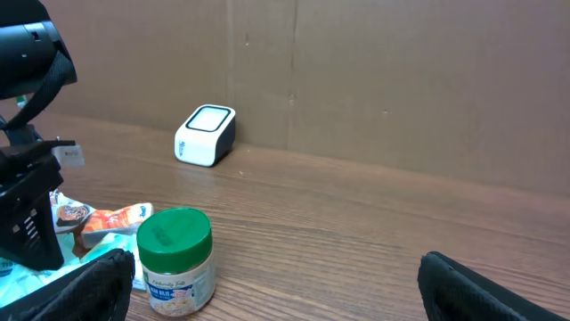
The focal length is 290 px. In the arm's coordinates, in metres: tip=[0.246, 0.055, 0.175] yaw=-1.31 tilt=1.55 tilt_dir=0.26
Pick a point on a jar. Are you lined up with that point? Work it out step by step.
Jar: at (175, 232)
Spot straight below the gripper: below the picture
Offset right in the picture ≈ -0.092 m
Offset up in the picture ≈ 0.135 m
Picture right, in the arm's axes = (cos(yaw), sin(yaw)) = (cos(-1.31), sin(-1.31)) = (0.258, -0.966)
Picture up, in the arm's axes = (-sin(yaw), cos(yaw)) = (0.966, 0.258)
Move = offset right · picture right + offset up · picture up = -0.092 · (0.258, -0.966) + 0.135 · (0.966, 0.258) = (0.107, 0.124) m
Target = tip + move = (0.246, 0.055) + (0.107, 0.124) = (0.353, 0.179) m
Length of the move = √(0.107² + 0.124²) = 0.164 m
Lined up (within 0.02 m)? 0.164 ≥ 0.02, so no
